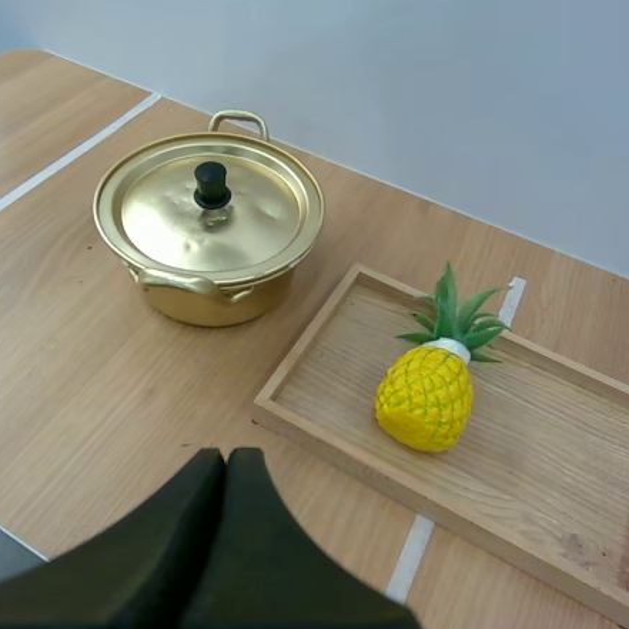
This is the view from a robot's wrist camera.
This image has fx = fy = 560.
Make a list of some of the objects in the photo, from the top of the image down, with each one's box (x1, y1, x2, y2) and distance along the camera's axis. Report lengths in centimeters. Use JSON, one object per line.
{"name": "gold metal pot", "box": [94, 111, 325, 327], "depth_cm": 39.8}
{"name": "yellow toy pineapple", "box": [375, 262, 508, 452], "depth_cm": 33.4}

